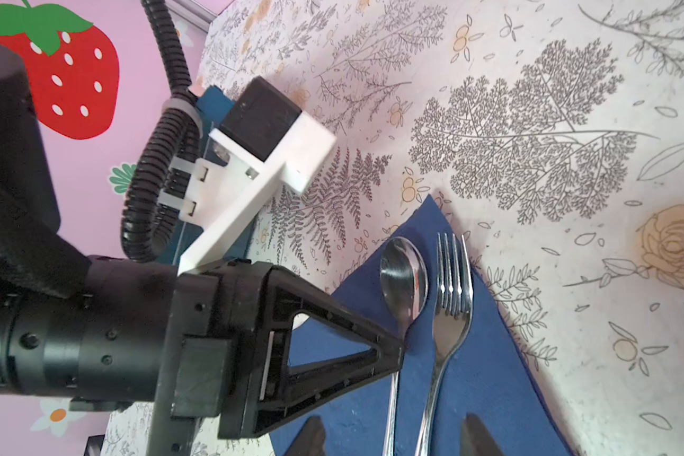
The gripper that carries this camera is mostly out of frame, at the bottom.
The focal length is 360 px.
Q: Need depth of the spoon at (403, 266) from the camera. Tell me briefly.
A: Depth: 20.3 cm.
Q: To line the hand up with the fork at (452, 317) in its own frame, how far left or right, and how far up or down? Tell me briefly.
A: Move 3.3 cm right and 3.3 cm down.
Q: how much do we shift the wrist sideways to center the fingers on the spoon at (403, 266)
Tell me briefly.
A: For the spoon at (403, 266): 0.9 cm right.
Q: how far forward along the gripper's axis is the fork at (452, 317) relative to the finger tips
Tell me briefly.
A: 8.5 cm or so.
